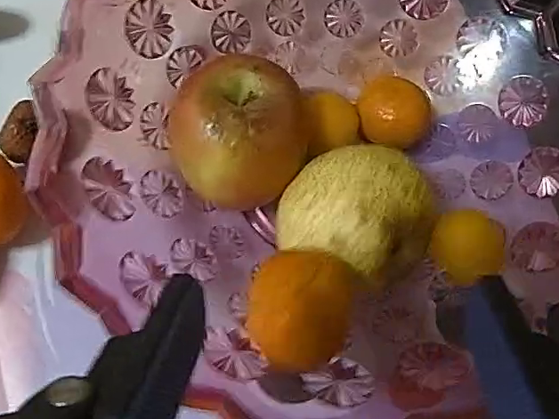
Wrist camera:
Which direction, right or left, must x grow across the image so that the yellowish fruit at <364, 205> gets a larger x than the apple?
right

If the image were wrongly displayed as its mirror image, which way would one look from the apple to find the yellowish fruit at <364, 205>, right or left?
left

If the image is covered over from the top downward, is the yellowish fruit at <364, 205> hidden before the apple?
no

